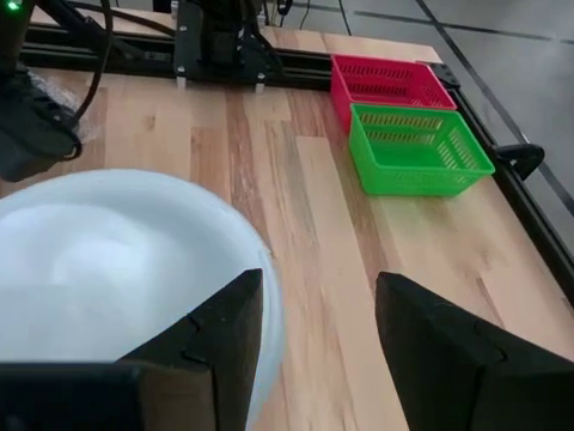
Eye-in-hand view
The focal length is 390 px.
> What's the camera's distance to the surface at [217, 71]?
I'd say 52.7 cm.
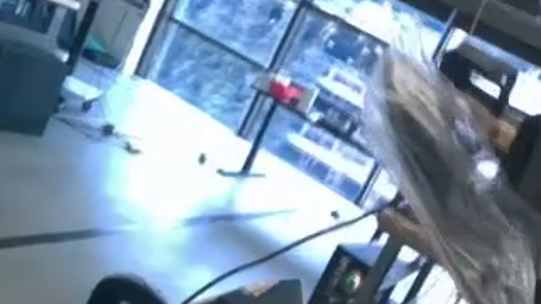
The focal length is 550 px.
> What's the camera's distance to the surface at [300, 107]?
I'd say 470.1 cm.
